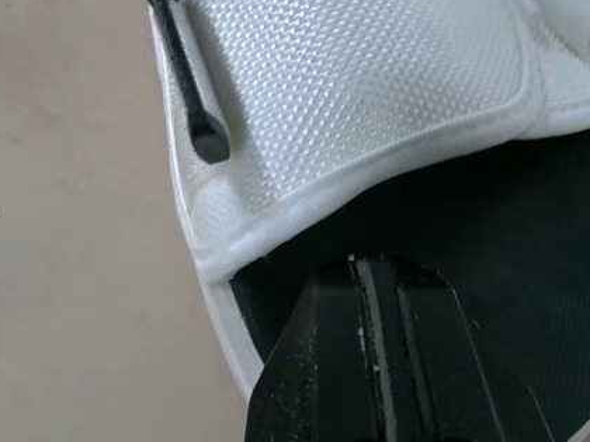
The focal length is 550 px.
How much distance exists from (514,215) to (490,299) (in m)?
0.02

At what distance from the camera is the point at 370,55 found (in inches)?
3.58

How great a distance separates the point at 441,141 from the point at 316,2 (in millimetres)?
33

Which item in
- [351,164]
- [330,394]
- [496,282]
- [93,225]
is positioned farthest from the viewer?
[93,225]

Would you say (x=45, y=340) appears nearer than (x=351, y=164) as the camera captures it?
No

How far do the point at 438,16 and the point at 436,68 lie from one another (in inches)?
0.51

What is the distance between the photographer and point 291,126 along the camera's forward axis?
89 mm

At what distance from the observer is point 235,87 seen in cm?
9.4

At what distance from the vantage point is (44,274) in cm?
12.6

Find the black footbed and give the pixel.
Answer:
(547, 232)

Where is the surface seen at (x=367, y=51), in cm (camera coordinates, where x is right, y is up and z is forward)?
(1.2, 2.8, 9.1)

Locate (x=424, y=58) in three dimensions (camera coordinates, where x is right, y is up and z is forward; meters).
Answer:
(0.022, 0.028, 0.093)

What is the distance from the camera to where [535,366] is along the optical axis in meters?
0.10

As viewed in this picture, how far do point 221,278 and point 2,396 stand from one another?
0.06 meters

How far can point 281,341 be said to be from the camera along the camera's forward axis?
0.229 feet

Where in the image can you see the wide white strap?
(336, 48)

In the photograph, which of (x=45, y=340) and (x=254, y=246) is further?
(x=45, y=340)

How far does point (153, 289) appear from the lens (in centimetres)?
12.4

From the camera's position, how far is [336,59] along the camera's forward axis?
0.298ft
